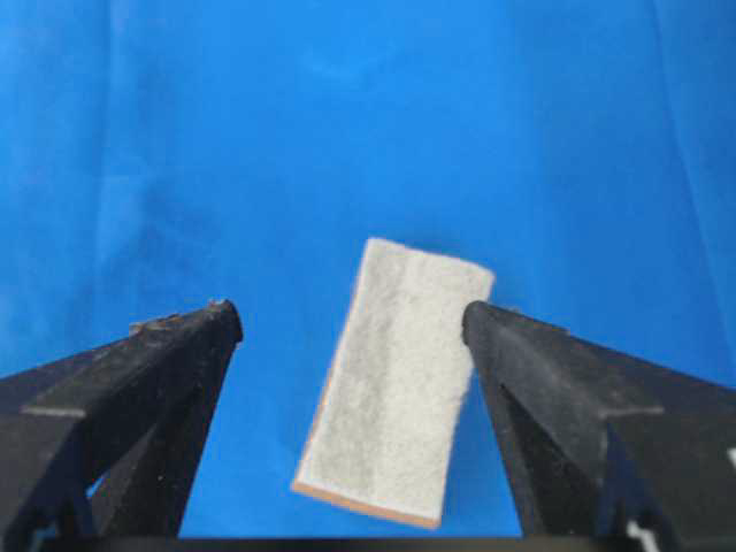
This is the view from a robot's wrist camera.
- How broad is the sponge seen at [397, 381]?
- 5.5cm
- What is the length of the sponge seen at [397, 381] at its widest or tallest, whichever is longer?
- 11.1cm
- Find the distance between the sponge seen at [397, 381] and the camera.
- 30.1cm
